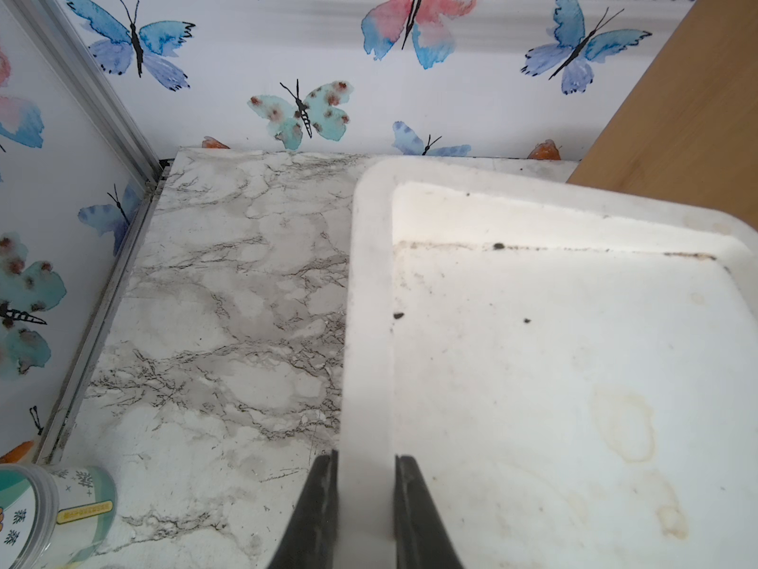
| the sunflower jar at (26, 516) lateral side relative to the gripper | left |
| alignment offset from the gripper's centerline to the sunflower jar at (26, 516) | left by 0.244 m, down by 0.155 m |
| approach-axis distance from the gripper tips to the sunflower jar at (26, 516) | 0.075 m |
